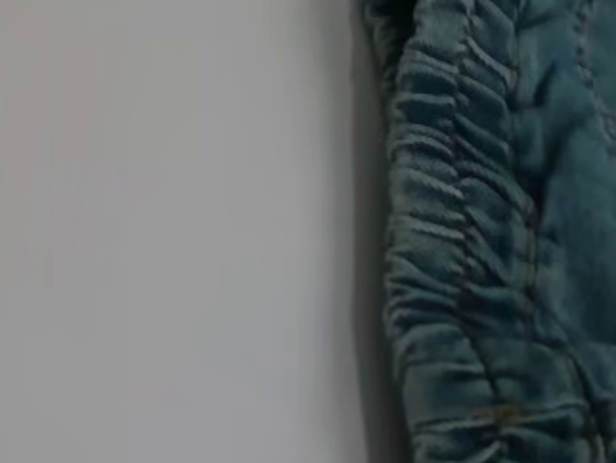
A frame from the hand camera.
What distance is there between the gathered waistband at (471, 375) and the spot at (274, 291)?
1.9 inches
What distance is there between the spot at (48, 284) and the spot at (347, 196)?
3.6 inches
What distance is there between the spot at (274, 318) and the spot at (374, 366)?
1.2 inches
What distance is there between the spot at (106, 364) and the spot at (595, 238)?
6.0 inches
